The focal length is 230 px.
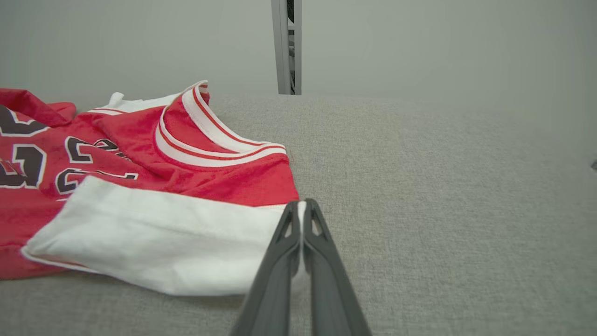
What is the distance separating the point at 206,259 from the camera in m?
0.116

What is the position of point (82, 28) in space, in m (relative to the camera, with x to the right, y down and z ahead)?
(-0.568, -0.414, 0.573)

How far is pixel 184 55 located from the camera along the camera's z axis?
60.8 centimetres

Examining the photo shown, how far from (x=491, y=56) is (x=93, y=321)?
830 millimetres

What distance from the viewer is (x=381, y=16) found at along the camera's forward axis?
20.72 inches

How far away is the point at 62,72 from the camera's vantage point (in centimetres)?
65.4

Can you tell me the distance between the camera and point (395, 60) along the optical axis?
1.910ft

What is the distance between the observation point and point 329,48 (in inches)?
22.95

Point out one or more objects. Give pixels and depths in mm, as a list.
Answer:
- white sleeve (153, 233): 114 mm

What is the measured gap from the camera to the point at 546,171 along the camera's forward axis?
22.7 centimetres

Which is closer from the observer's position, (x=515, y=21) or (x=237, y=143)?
(x=237, y=143)

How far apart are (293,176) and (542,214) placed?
21.3cm

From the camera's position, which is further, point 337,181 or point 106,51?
point 106,51

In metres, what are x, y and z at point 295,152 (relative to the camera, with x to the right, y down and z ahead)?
(-0.003, -0.033, 0.233)

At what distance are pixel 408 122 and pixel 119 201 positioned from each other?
304 mm

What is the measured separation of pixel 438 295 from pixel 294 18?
634mm

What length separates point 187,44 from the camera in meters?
0.589

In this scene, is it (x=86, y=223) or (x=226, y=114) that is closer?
(x=86, y=223)
